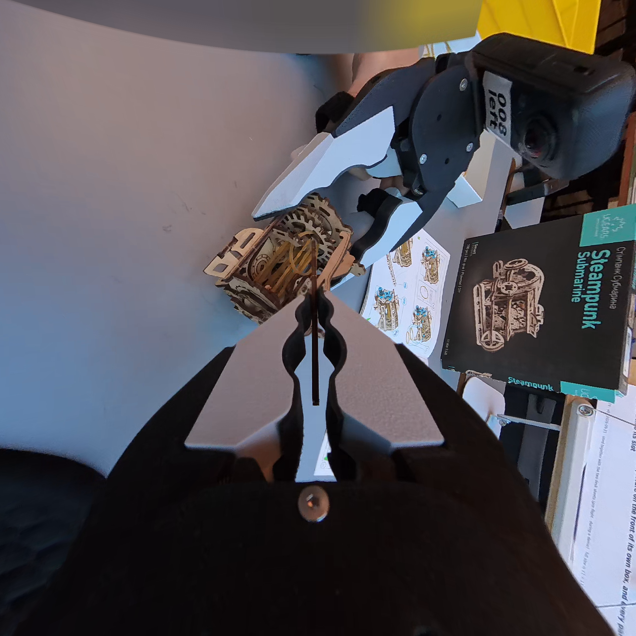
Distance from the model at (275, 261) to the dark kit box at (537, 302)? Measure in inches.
12.3 inches
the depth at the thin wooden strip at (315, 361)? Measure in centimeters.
12.7 centimeters
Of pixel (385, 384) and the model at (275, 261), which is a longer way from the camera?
The model at (275, 261)
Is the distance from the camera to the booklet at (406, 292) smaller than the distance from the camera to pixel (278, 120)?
No
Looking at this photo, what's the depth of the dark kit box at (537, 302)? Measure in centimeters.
30.8 centimeters
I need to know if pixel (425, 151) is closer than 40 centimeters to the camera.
Yes
